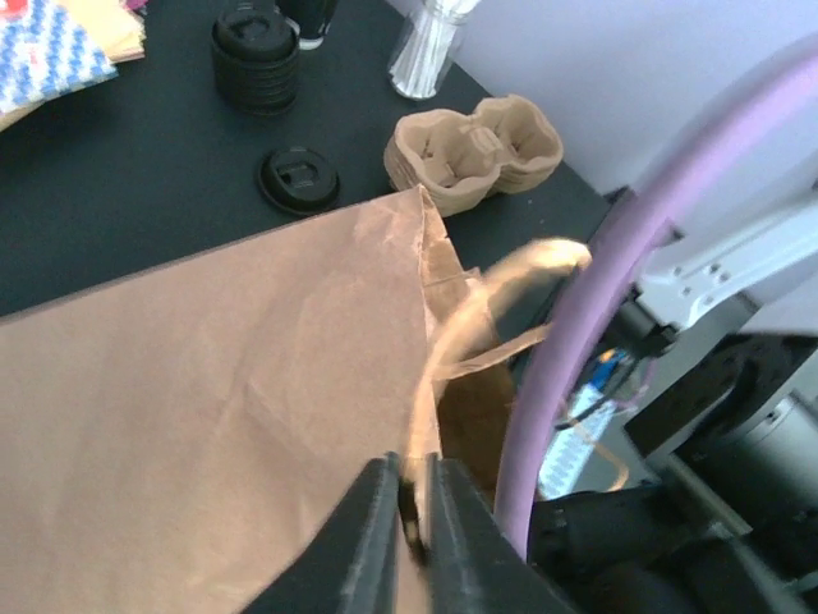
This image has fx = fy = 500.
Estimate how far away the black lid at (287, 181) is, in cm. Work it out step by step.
Real size ≈ 8.2 cm
Edges: (258, 181), (339, 181)
Apparent size = 339 - 258 = 81 px
Depth = focal length * real size / apparent size = 500 * 8.2 / 81 = 50.6 cm
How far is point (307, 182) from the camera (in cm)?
51.8
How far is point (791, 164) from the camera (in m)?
0.607
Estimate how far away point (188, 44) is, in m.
0.556
